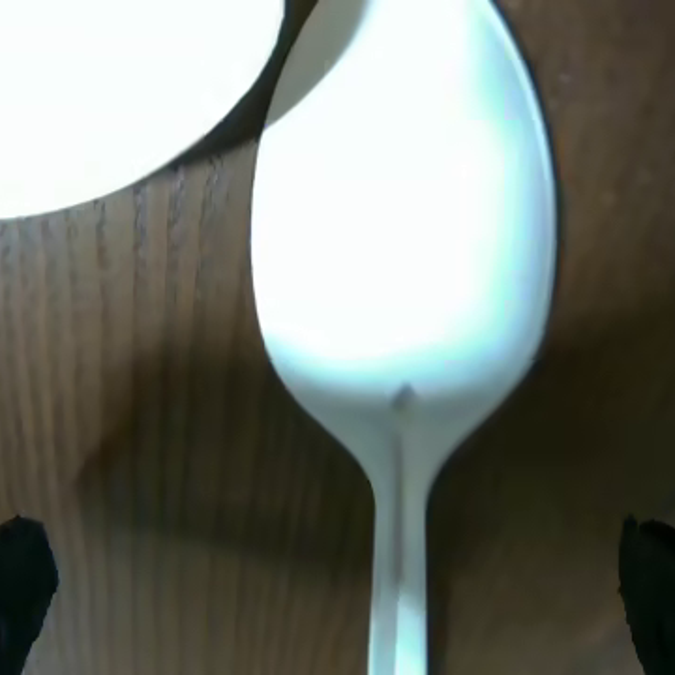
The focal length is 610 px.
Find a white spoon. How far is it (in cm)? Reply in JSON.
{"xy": [405, 222], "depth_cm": 7.7}
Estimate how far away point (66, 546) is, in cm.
11.3
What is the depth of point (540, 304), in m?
0.085
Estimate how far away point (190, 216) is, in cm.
8.0
